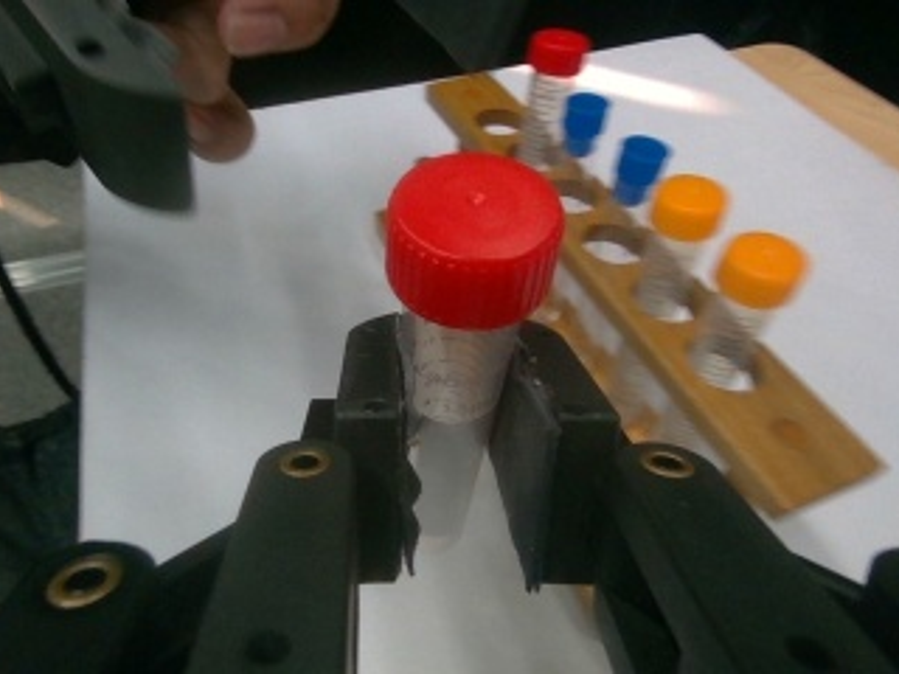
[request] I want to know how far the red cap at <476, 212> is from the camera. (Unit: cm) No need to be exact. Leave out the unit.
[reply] 6
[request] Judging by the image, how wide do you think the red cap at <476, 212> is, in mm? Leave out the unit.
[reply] 16
